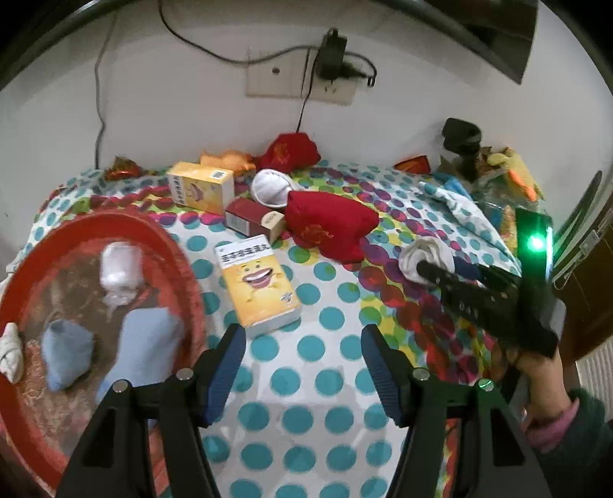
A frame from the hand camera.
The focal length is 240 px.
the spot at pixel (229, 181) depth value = 0.250 metres
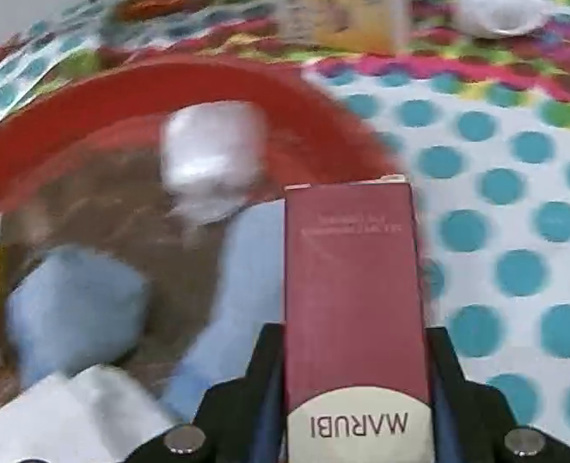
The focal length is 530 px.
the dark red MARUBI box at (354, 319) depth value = 0.100 metres
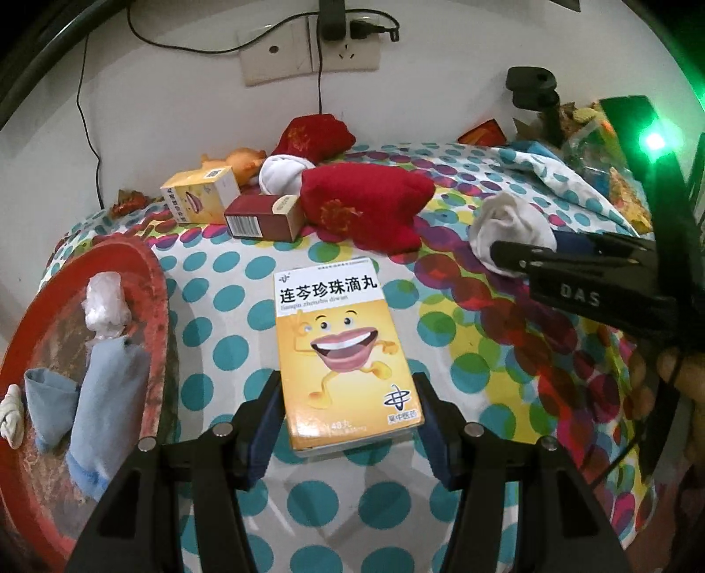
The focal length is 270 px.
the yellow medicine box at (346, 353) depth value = 0.104 metres
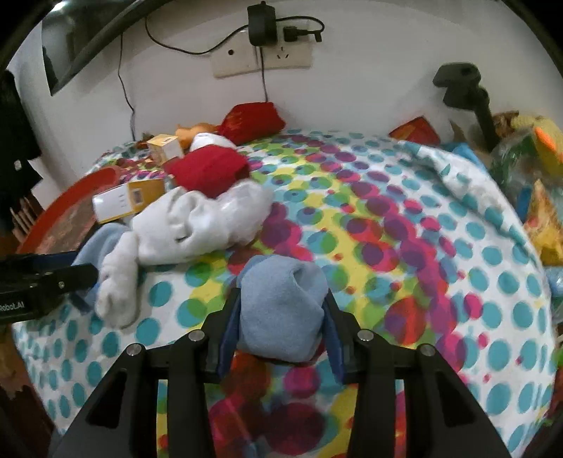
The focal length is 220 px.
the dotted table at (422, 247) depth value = 0.153 metres
